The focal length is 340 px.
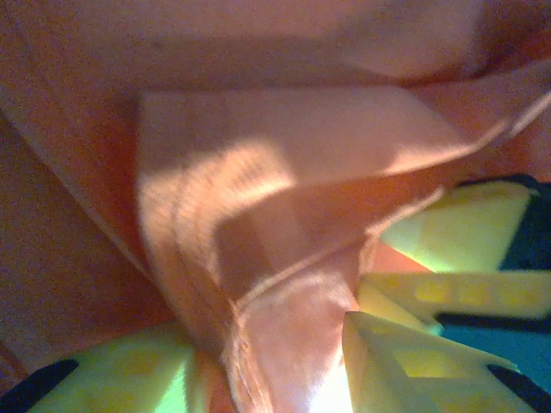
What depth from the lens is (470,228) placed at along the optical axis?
0.15m

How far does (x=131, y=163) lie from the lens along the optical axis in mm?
79

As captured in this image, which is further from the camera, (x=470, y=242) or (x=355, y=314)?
(x=470, y=242)

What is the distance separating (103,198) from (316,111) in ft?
0.20

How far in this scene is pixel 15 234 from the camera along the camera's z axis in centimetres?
6.8

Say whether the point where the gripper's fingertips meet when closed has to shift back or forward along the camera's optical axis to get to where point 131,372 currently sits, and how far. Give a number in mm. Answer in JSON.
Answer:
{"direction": "back", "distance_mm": 32}

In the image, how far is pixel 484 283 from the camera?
0.348 feet

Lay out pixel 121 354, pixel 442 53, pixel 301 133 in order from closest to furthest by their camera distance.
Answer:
pixel 121 354 < pixel 301 133 < pixel 442 53

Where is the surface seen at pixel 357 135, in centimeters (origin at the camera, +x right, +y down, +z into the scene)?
(2.5, -2.1, 10.2)

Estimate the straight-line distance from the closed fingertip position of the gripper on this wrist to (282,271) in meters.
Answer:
0.02

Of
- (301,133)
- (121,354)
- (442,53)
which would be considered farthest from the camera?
(442,53)

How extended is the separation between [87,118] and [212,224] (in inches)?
1.41

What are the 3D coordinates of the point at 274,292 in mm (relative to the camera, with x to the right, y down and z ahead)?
(0, 26, 101)

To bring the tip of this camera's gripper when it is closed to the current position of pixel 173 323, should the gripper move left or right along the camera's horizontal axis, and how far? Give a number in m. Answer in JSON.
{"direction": "left", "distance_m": 0.026}

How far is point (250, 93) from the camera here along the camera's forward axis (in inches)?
3.51

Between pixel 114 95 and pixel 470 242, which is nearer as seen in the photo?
pixel 114 95

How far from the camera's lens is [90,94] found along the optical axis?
7.0cm

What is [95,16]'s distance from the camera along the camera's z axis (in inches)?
2.59

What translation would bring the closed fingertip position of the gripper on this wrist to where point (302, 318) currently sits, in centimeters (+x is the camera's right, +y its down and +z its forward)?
(0.8, 0.3, 1.8)

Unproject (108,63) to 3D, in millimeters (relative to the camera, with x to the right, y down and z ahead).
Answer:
(-35, -30, 70)

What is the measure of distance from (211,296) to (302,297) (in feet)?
0.12

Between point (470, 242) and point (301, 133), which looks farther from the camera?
point (470, 242)

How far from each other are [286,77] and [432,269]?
0.397ft

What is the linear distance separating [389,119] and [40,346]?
0.382 ft

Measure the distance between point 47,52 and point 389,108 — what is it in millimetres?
95

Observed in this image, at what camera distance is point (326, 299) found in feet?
0.38

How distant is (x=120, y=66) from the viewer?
71 millimetres
